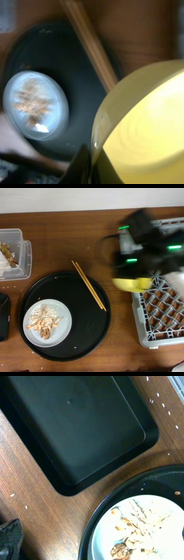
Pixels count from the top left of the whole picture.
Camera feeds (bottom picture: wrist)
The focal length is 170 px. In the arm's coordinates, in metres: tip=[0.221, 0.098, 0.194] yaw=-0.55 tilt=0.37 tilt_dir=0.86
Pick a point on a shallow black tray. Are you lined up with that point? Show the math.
Shallow black tray: pixel (72, 422)
Going straight down, the gripper lands at: (97, 478)
Error right in the picture ≈ -0.042 m
Error up in the picture ≈ 0.095 m
Picture right, in the arm's axes = (cos(yaw), sin(yaw)) = (cos(-0.55), sin(-0.55)) = (0.853, -0.523)
Picture up, in the arm's axes = (-sin(yaw), cos(yaw)) = (0.523, 0.853)
Move = error right · picture right + error up · picture up = -0.042 · (0.853, -0.523) + 0.095 · (0.523, 0.853) = (0.014, 0.103) m
Target = tip + move = (0.221, 0.098) + (0.014, 0.103) = (0.235, 0.201) m
Length of the move = √(0.014² + 0.103²) = 0.104 m
Lined up (within 0.02 m)? 0.104 ≥ 0.02, so no
